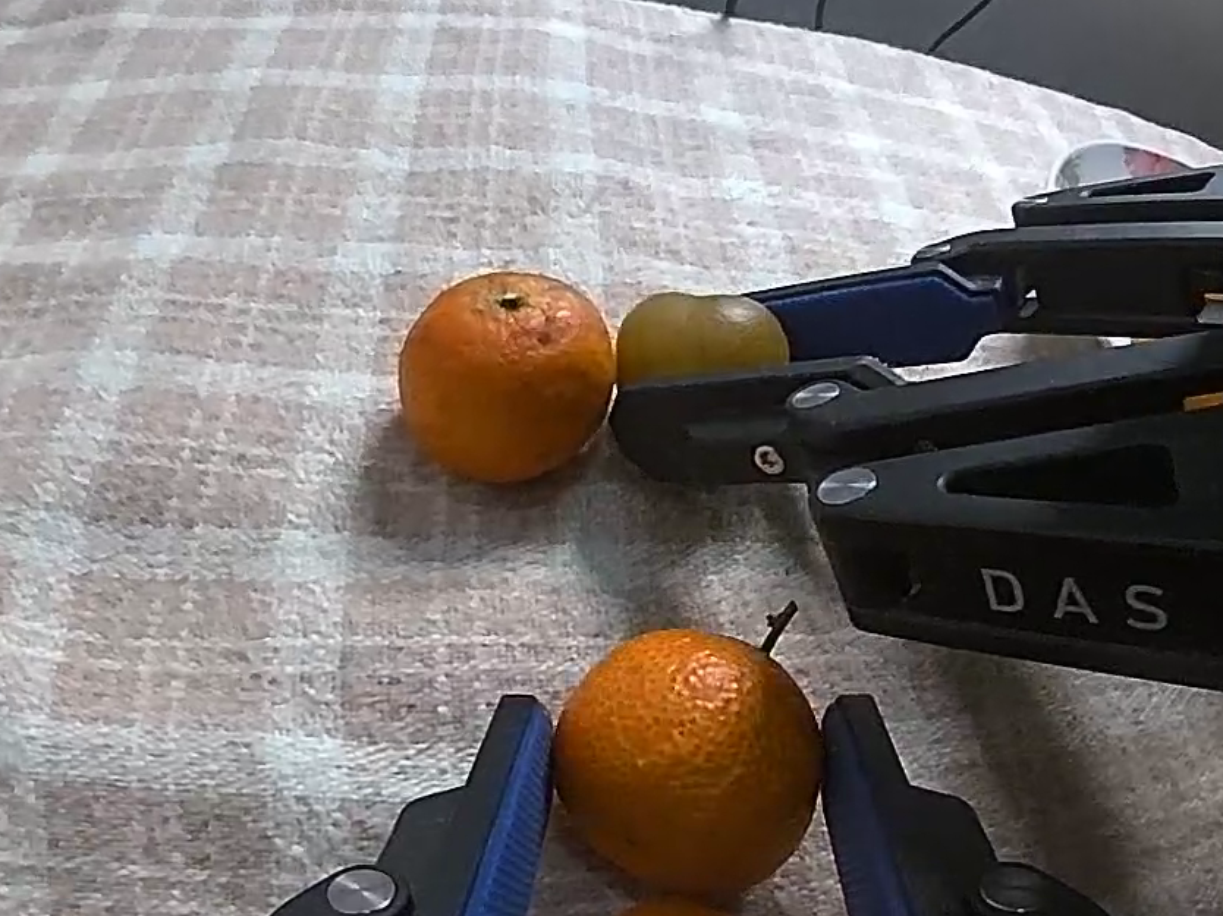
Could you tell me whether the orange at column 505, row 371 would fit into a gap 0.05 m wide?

yes

